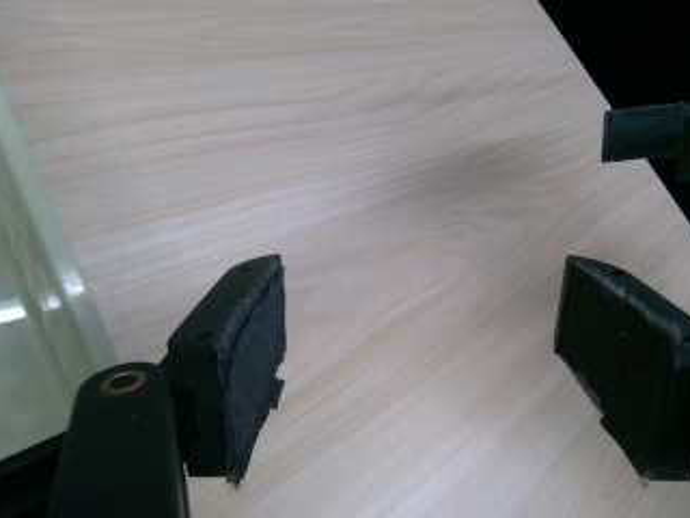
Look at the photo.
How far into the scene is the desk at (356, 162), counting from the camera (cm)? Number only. 28.8
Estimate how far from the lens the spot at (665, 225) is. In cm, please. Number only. 42.9
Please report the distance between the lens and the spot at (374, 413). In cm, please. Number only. 22.9
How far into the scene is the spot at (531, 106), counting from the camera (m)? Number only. 0.405
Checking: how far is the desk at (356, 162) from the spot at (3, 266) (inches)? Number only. 7.1
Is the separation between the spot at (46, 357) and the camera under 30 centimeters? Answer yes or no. Yes
